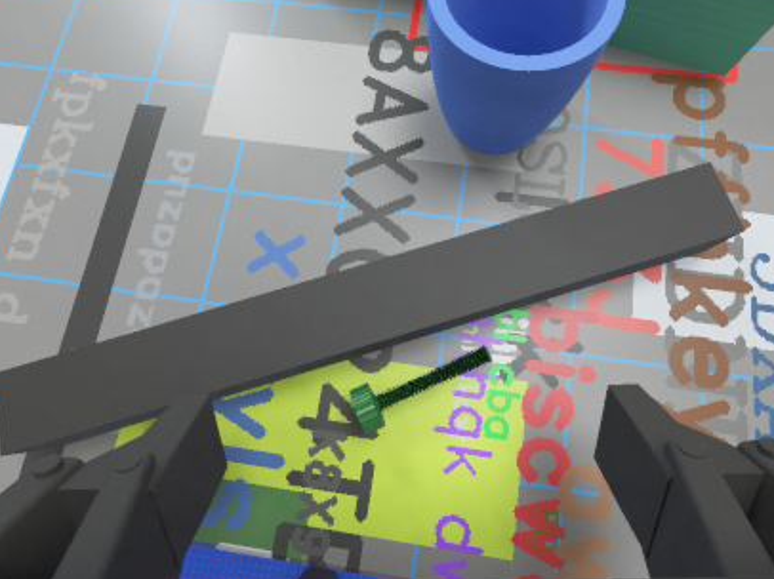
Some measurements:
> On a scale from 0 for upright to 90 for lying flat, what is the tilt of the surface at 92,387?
Around 90 deg
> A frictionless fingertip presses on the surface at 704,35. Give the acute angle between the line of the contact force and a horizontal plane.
Around 0 deg
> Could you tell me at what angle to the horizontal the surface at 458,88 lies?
Around 86 deg
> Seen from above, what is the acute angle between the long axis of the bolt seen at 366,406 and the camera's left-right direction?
Around 23 deg
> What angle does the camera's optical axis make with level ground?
Around 76 deg
